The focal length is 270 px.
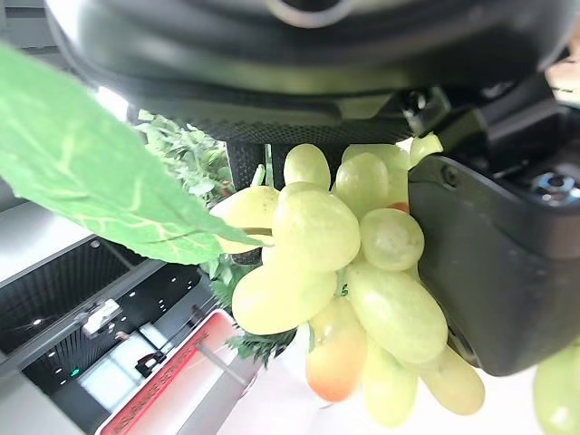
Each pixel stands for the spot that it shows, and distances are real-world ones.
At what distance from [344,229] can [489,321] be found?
0.043 meters

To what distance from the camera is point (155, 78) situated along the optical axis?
5.3cm

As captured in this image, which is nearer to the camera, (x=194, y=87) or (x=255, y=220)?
(x=194, y=87)

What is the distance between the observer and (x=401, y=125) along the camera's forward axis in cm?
7.4

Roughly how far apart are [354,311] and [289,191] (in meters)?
0.043

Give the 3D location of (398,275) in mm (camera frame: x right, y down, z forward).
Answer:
(27, 14, 79)

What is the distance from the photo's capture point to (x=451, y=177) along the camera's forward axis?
2.43 inches

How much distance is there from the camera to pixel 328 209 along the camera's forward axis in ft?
0.239

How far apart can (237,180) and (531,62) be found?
0.330 feet

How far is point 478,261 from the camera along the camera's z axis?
0.065 m

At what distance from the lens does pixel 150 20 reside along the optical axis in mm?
43

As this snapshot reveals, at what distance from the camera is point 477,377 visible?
8.4 centimetres

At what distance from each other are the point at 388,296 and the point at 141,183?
0.071m

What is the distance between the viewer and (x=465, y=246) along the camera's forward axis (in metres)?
0.066

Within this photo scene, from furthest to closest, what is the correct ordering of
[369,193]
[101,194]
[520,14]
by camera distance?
[369,193], [101,194], [520,14]

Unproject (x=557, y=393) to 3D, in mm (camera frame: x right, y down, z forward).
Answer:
(72, 47, 76)

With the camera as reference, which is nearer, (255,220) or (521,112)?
(521,112)

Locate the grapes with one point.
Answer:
[340, 273]

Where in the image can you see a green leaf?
[91,173]
